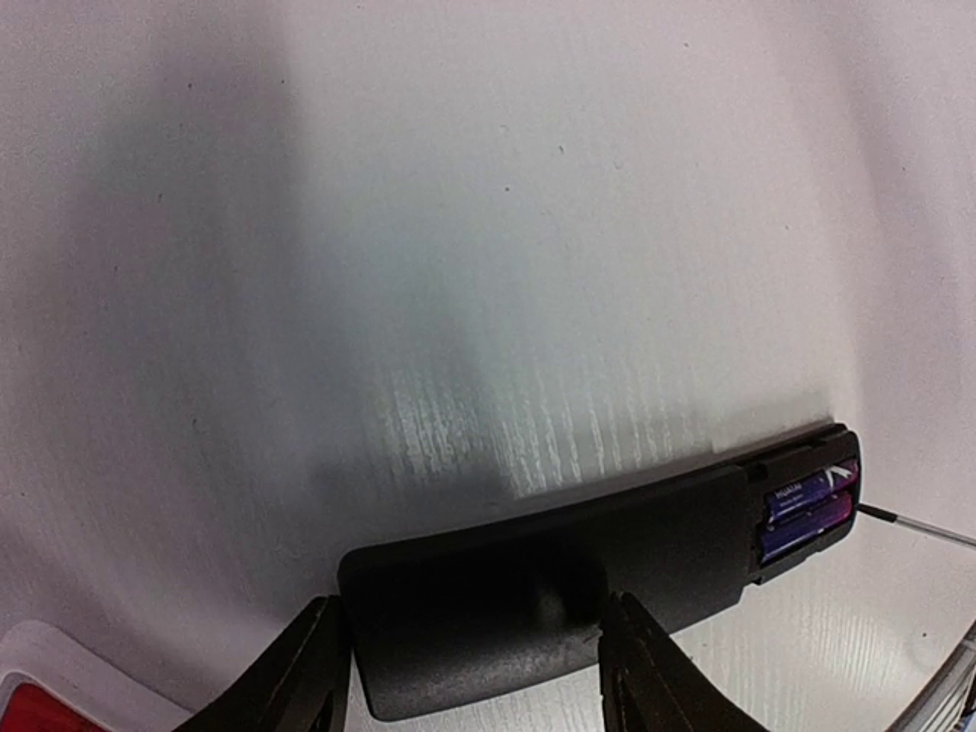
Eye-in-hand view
**Question:** How close are the fingertips to the purple battery @ (809, 491), distance-wise? Round it.
**Answer:** 0.10 m

